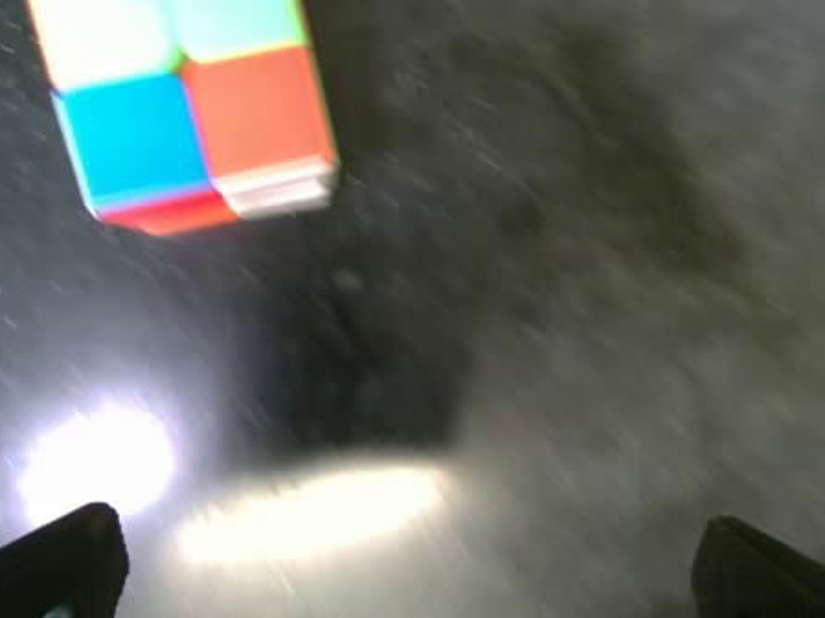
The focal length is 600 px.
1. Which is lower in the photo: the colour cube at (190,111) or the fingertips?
the fingertips
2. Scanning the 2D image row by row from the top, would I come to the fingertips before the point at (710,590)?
yes
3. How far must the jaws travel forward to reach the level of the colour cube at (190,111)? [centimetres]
5.3
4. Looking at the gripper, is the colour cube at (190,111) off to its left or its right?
left
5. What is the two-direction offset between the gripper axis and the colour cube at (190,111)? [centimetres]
left by 4.5 and up by 5.7
